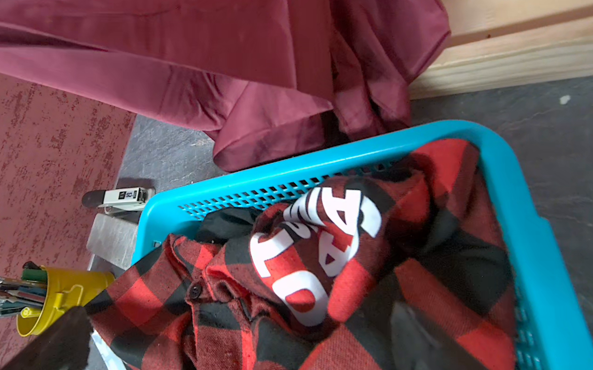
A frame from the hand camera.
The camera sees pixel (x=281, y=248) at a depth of 20.8 centimetres.
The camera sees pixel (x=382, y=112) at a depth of 29.0 centimetres.
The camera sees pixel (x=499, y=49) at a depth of 26.7 centimetres.
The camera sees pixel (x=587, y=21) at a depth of 24.4 centimetres.
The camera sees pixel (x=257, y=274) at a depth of 21.7 centimetres.
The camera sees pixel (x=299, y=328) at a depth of 21.9 centimetres.
